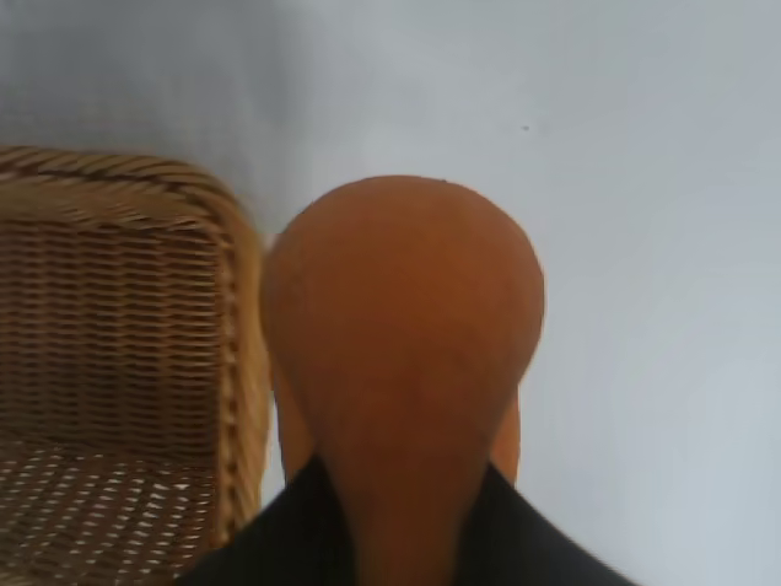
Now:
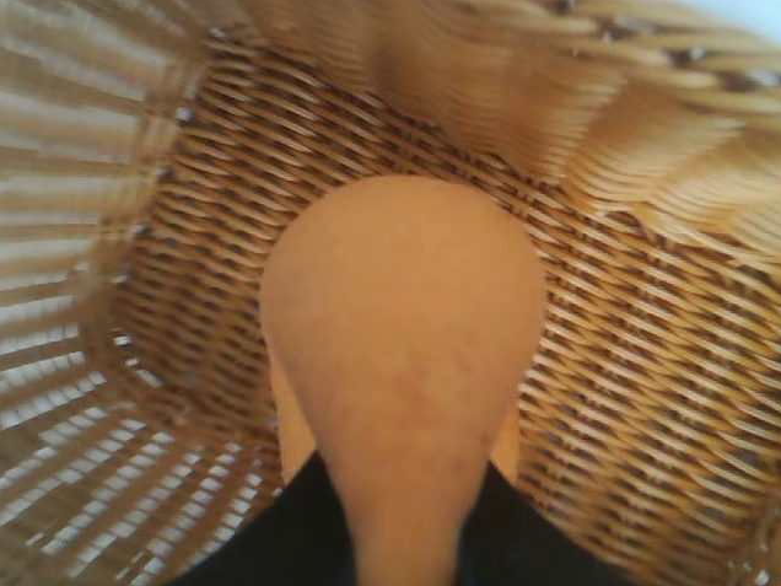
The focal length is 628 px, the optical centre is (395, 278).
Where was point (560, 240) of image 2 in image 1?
[83, 240]
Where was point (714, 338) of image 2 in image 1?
[194, 268]
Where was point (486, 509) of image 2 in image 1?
on the gripper
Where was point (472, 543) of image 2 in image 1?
on the gripper
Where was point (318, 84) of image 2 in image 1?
out of view
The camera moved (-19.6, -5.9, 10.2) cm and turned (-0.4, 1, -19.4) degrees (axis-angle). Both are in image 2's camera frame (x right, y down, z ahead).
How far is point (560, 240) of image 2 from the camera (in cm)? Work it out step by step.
Match in image 1: (83, 240)
Lens distortion: small
With the camera's turn undone = (83, 240) rotated by (0.4, -1, 19.4) degrees = (101, 131)
Parallax in x = 101 − 560 = -459 px
Pixels from centre = 101 − 395 = -294 px
Depth = (focal length × move right − pixels from centre × move ahead) / parallax = (628 × (-19.6) − (-294) × 10.2) / (-459) = (-12308.8 − (-2998.8)) / (-459) = -9310 / (-459) = 20.3 cm
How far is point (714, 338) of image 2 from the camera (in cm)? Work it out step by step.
Match in image 1: (194, 268)
Lens distortion: small
With the camera's turn undone = (194, 268) rotated by (0.4, -1, 19.4) degrees = (198, 195)
Parallax in x = 198 − 714 = -516 px
Pixels from centre = 198 − 395 = -197 px
Depth = (focal length × move right − pixels from centre × move ahead) / parallax = (628 × (-19.6) − (-197) × 10.2) / (-516) = (-12308.8 − (-2009.4)) / (-516) = -10299.4 / (-516) = 20.0 cm
